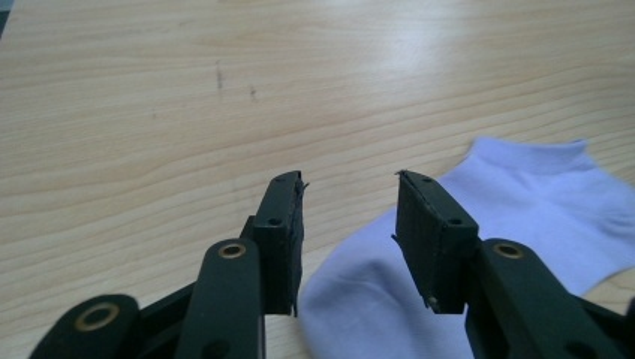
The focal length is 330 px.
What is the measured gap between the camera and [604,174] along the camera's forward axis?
18.4 cm

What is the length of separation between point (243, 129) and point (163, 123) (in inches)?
1.95

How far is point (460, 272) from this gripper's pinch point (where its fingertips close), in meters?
0.05

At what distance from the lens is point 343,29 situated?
259mm

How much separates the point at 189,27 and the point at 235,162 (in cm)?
14.0

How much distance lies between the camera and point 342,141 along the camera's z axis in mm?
197

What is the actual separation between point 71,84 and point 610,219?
329 millimetres

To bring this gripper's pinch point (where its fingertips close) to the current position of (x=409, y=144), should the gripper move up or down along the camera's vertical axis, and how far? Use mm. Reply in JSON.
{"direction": "up", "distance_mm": 29}

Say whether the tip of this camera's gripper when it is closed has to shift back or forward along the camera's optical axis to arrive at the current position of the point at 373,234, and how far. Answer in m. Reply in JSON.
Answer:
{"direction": "forward", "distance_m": 0.047}

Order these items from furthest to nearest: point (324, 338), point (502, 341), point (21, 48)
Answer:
1. point (21, 48)
2. point (324, 338)
3. point (502, 341)

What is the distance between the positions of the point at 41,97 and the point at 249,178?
0.15m

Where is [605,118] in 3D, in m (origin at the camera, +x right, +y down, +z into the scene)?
(0.191, -0.040, 0.214)

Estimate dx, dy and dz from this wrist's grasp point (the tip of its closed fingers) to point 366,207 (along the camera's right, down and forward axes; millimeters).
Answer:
(16, 7, 60)

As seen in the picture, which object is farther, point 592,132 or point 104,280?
point 592,132

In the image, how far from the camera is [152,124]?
19.9 centimetres

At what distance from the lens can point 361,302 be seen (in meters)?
0.14

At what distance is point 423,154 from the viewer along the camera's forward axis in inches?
7.61

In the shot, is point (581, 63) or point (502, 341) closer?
point (502, 341)

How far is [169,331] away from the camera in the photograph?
2.48 inches

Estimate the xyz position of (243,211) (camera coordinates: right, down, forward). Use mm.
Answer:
(-39, 17, 170)

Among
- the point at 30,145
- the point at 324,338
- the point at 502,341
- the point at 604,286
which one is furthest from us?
the point at 30,145

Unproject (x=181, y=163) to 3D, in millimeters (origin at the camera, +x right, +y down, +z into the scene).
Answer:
(-77, -9, 185)

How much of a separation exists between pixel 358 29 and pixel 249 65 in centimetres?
9.4

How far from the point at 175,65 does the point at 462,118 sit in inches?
7.86

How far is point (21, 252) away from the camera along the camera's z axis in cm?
15.5

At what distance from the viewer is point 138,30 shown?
250mm
